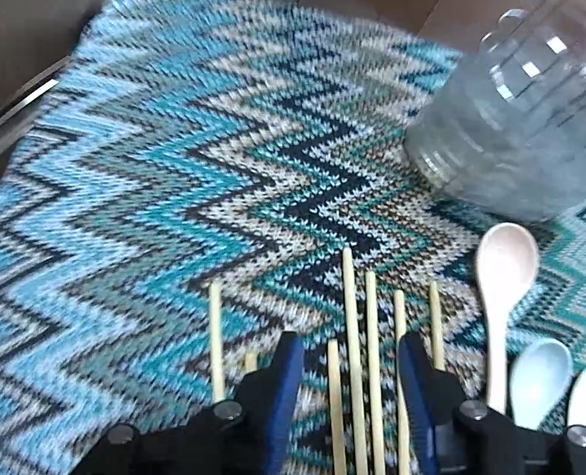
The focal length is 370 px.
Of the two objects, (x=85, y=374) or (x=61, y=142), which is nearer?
(x=85, y=374)

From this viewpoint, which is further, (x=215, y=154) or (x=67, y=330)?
(x=215, y=154)

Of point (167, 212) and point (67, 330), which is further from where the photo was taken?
point (167, 212)

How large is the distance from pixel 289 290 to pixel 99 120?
0.16m

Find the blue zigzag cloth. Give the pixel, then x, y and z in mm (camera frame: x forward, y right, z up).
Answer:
[150,156], at (200, -85, 47)

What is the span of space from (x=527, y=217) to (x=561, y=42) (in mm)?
137

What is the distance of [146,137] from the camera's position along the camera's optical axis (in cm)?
20.4

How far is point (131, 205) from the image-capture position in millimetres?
187

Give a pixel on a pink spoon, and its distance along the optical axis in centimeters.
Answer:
(502,286), 19.9 centimeters

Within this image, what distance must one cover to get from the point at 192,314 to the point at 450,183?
0.17 metres

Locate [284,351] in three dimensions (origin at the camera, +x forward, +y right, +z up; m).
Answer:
(0.107, -0.003, -0.035)

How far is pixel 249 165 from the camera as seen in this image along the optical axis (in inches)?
8.23

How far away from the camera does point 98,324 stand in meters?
0.16

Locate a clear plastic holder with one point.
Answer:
(535, 115)

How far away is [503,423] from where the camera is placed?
0.06 metres

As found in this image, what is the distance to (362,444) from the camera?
0.16m

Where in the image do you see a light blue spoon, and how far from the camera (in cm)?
(538, 381), 17.5 cm

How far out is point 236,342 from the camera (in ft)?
0.56

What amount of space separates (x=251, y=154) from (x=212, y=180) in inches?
1.15

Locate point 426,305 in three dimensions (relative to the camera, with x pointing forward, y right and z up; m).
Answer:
(0.196, 0.076, -0.039)

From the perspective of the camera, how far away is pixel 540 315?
0.21 metres
